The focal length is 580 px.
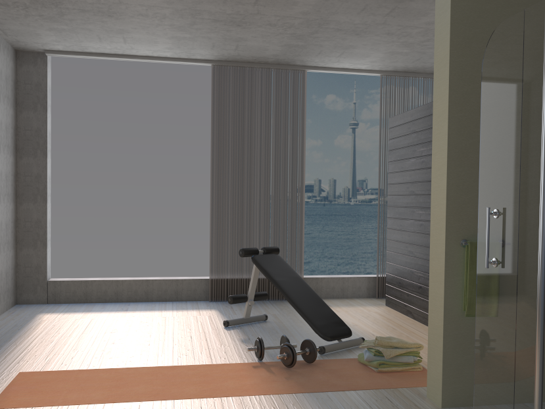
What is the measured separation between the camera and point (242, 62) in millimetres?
6748

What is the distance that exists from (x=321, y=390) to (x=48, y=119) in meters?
4.58

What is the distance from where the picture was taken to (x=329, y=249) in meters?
36.9

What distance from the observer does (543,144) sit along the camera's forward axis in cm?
247

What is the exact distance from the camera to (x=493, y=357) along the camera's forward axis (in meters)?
2.82

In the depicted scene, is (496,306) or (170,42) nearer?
(496,306)

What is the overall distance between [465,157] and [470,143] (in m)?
0.09

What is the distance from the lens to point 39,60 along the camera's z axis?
21.3 ft

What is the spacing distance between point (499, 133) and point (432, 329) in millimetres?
1267

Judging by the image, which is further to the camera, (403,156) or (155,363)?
(403,156)

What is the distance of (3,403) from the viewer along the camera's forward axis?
11.0ft

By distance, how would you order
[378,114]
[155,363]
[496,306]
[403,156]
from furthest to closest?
[378,114], [403,156], [155,363], [496,306]

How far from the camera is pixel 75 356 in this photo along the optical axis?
438 cm

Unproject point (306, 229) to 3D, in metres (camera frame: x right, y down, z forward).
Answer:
(2.16, 1.59, 37.43)

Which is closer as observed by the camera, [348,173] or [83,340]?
[83,340]

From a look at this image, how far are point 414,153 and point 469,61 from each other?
8.60 feet

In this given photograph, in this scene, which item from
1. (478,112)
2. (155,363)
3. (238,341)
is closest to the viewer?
(478,112)

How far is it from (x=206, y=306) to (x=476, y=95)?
410cm

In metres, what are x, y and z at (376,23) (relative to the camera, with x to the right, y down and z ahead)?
(0.92, -1.60, 5.18)

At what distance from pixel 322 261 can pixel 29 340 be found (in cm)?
3274

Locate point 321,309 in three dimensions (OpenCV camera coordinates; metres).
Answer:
(0.41, 0.88, 4.86)

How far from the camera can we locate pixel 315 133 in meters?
37.2

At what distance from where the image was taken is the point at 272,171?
270 inches
